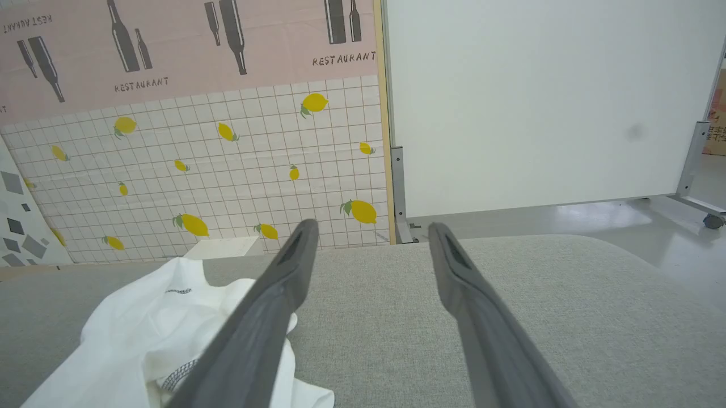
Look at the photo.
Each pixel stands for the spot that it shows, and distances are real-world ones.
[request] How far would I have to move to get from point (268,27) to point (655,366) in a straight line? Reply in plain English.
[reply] Around 93 cm.
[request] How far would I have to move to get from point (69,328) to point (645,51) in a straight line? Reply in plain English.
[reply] Around 152 cm.
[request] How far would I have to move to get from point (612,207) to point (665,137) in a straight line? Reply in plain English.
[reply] Around 34 cm.
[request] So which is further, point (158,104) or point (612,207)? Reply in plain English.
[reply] It's point (612,207).
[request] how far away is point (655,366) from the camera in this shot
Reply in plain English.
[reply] The depth is 21 cm.
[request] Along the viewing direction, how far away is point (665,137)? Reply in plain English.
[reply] 96 cm.
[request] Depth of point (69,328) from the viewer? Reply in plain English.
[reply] Somewhere near 31 cm.
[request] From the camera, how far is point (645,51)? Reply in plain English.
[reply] Close to 86 cm.
